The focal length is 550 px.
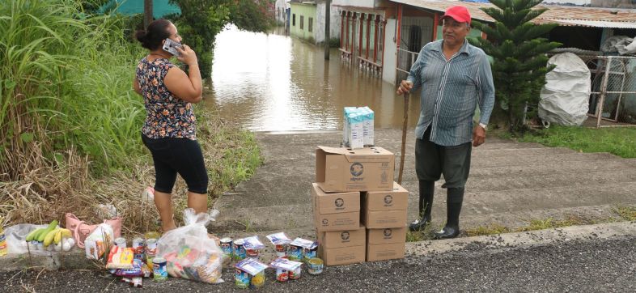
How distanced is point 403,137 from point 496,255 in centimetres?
106

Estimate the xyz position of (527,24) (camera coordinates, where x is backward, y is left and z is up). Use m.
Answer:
(-9.02, -3.41, 1.98)

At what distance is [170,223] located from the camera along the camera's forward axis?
373 centimetres

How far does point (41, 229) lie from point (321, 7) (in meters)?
26.3

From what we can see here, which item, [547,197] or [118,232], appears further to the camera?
[547,197]

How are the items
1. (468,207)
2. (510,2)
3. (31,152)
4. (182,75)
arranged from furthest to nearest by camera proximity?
1. (510,2)
2. (468,207)
3. (31,152)
4. (182,75)

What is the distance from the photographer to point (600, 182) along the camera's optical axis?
587 centimetres

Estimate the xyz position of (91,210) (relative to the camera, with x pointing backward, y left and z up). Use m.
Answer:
(-3.82, 1.56, -0.44)

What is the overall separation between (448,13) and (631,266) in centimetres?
208

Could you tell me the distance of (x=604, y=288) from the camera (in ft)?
11.1

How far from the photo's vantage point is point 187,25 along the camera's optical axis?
37.3 ft

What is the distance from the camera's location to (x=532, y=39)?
368 inches

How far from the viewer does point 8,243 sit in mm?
3424

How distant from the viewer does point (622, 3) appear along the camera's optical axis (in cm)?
1362

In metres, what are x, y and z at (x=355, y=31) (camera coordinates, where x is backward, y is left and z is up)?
(-21.97, -1.49, 4.54)

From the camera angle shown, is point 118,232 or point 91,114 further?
point 91,114

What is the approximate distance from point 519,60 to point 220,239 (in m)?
7.12

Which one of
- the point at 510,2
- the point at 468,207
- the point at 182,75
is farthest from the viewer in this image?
the point at 510,2

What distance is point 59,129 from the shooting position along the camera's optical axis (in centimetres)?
422

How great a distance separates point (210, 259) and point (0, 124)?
1.86m

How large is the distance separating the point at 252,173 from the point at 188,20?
21.8ft

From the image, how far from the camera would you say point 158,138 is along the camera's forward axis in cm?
344

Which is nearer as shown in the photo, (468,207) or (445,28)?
(445,28)
